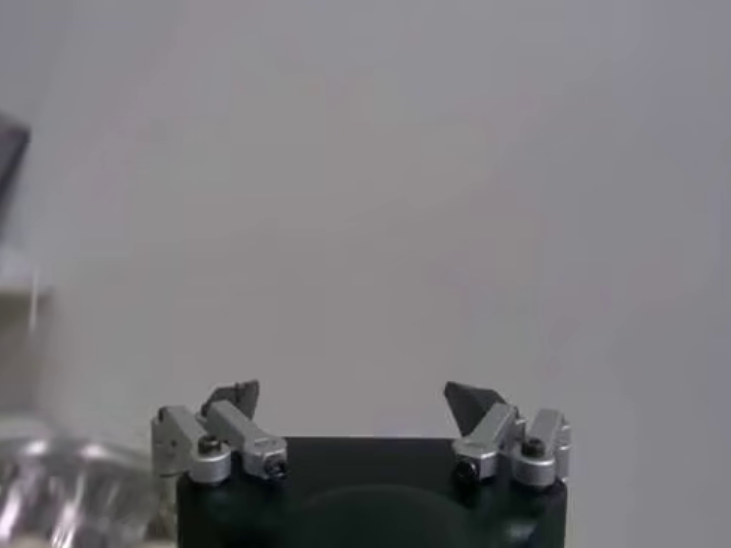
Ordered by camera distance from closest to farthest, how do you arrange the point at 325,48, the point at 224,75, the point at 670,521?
the point at 670,521 → the point at 325,48 → the point at 224,75

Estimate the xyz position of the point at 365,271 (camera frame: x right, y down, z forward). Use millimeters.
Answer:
(-1, -2, 564)

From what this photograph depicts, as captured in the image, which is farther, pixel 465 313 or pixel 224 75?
pixel 224 75

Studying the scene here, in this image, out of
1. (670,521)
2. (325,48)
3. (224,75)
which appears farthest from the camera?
(224,75)

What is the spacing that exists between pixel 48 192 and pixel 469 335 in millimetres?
820

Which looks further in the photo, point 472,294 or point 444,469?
point 472,294

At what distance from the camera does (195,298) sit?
69.8cm

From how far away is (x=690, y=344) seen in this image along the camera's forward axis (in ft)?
1.363

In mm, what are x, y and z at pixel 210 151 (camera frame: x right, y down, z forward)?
(-232, -183, 713)

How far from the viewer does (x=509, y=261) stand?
0.487 m

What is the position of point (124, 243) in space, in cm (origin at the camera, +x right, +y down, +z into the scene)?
(-40.4, -5.1, 78.7)

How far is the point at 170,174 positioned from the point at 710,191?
68.4 cm

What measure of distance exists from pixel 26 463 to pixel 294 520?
1.359 feet

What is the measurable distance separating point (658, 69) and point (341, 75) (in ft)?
1.090

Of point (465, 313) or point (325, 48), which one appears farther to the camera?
point (325, 48)

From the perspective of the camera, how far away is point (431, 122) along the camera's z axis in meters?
0.539

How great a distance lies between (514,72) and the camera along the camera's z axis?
509 millimetres

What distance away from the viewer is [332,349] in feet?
1.887

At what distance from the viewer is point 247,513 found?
129mm

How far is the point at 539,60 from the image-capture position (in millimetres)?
499

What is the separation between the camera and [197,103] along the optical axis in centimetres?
71.7

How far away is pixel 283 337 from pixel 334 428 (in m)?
0.129

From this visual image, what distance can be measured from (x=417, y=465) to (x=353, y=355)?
40.9 centimetres
